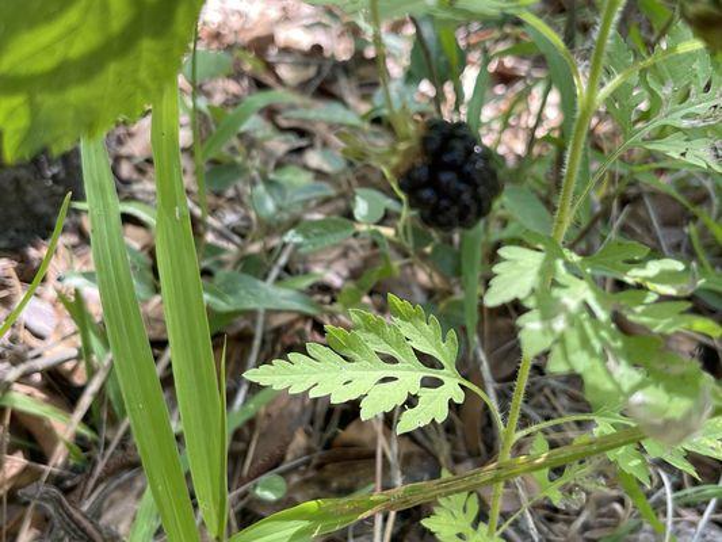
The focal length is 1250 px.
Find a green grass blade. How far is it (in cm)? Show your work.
Position in the image: (187, 319)
Opposite edges: (167, 87), (216, 534)
Apparent size = √((216 − 167)² + (534 − 87)²) = 450 px
Physical size ≈ 8.4 cm
Depth = focal length × physical size / apparent size = 1250 × 8.4 / 450 = 23.3 cm
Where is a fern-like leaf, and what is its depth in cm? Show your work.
Position in the image: (375, 366)
Opposite edges: (245, 374), (454, 366)
Apparent size = √((454 − 245)² + (374 − 366)²) = 209 px
Physical size ≈ 3.6 cm
Depth = focal length × physical size / apparent size = 1250 × 3.6 / 209 = 21.5 cm
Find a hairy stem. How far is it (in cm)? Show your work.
Position in the image: (510, 436)
Opposite edges: (489, 535), (526, 355)
Apparent size = √((526 − 489)² + (535 − 355)²) = 184 px
Physical size ≈ 3.2 cm
Depth = focal length × physical size / apparent size = 1250 × 3.2 / 184 = 21.7 cm
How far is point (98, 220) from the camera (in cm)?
24.5
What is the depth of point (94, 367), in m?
0.306
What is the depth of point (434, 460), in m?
0.307
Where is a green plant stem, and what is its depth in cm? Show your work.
Position in the image: (197, 145)
Opposite edges: (197, 26), (202, 254)
Apparent size = √((202 − 197)² + (254 − 26)²) = 228 px
Physical size ≈ 5.5 cm
Depth = focal length × physical size / apparent size = 1250 × 5.5 / 228 = 30.2 cm
